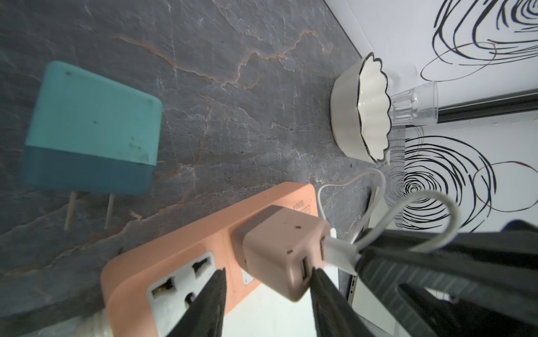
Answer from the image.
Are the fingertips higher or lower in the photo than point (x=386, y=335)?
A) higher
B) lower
A
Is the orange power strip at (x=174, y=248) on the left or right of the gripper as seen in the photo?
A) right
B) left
B
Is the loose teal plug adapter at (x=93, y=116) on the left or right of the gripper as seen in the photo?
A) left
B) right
A
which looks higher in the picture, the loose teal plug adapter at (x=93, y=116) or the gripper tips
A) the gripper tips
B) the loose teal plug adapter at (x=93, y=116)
B
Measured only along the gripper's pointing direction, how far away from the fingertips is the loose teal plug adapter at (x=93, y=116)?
1.5 cm
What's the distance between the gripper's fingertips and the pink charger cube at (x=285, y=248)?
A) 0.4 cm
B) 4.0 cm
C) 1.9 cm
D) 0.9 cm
C
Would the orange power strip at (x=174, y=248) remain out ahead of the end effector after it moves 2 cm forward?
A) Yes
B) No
B
